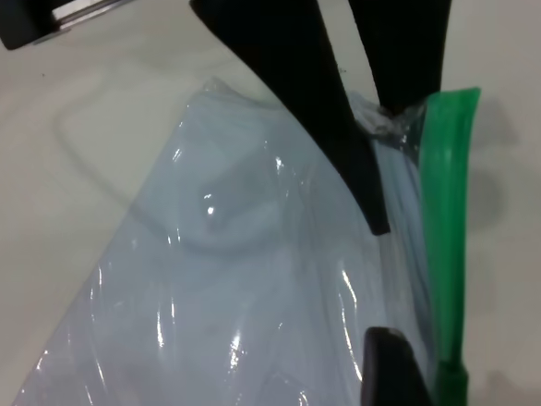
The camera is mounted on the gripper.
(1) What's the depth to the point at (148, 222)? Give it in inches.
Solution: 11.5 in
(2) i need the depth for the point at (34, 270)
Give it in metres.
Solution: 0.296 m
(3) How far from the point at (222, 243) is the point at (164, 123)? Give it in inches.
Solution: 3.1 in
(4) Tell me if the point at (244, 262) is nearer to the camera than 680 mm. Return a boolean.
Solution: True
